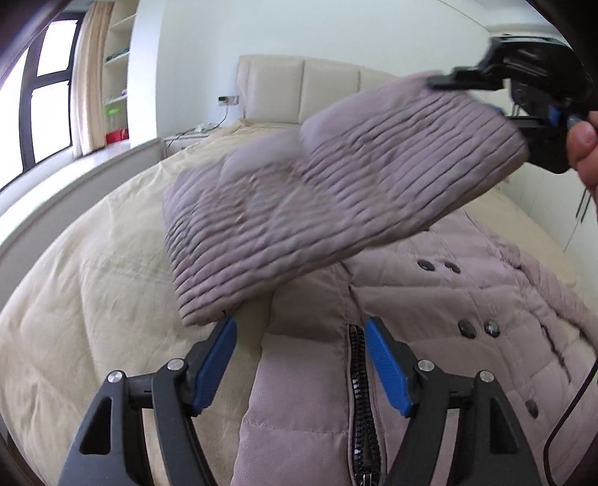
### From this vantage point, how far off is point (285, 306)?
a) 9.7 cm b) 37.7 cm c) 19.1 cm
c

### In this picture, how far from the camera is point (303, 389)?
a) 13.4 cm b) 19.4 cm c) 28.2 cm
a

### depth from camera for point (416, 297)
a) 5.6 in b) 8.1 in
b

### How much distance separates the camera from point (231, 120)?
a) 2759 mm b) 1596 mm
b

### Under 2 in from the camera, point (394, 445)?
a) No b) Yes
a

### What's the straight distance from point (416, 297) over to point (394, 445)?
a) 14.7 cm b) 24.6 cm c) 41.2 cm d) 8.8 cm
a

